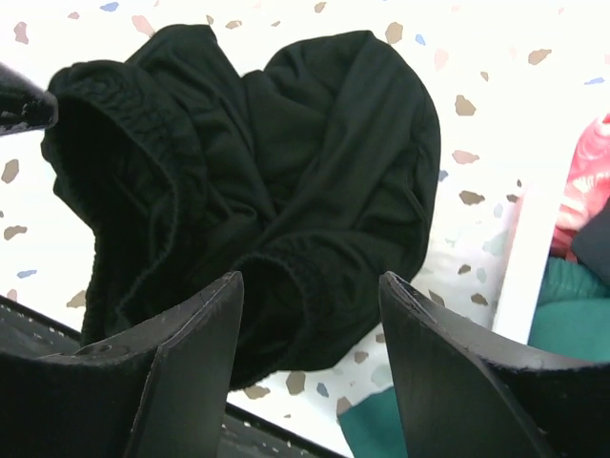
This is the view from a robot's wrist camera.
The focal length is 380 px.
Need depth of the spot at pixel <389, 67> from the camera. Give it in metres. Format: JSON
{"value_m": 0.232}
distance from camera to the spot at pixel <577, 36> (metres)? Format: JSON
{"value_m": 0.281}
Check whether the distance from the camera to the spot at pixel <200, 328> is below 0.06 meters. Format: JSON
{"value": false}
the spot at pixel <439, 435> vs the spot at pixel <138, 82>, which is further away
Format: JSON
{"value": "spot at pixel <138, 82>"}
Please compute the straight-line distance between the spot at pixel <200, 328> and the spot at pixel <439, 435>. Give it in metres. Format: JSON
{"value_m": 0.059}
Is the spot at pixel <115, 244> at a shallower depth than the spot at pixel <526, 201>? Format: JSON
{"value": false}
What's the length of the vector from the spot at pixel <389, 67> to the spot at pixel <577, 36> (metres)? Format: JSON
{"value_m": 0.167}
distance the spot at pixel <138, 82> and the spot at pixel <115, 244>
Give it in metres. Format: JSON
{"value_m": 0.090}
